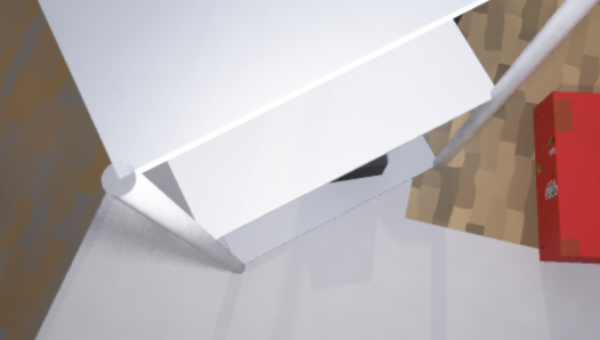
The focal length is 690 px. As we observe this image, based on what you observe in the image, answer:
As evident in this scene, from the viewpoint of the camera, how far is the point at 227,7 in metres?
0.274

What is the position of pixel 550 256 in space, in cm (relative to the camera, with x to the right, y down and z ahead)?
(24.8, 8.5, 69.9)

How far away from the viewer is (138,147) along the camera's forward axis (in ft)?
0.860

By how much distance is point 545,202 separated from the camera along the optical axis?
28.18 inches

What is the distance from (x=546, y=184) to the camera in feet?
2.342

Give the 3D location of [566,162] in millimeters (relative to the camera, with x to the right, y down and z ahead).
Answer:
(261, -8, 688)

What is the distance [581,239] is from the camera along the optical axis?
2.207ft

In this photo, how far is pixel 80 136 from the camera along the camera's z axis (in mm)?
1488

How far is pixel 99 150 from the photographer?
1.481 meters

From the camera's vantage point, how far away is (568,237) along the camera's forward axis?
673 mm

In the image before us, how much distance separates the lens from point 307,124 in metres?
0.511
